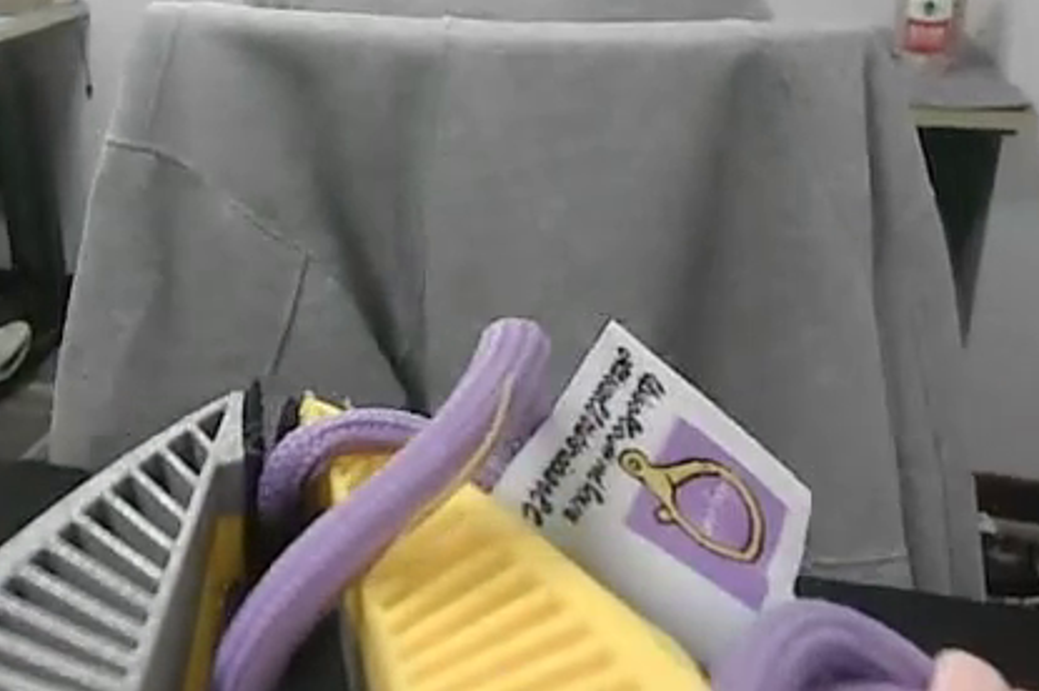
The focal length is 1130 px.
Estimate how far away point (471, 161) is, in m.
0.69
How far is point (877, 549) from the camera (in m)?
0.70
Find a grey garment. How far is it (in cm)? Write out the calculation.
Pixel: (489, 211)
Opposite edges: (91, 202), (954, 318)
Apparent size = sqrt((954 - 91)^2 + (318 - 202)^2) = 871 px
Actual size: about 55.0 cm
Depth = focal length * actual size / apparent size = 1130 * 55.0 / 871 = 71.4 cm
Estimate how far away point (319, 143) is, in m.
0.72
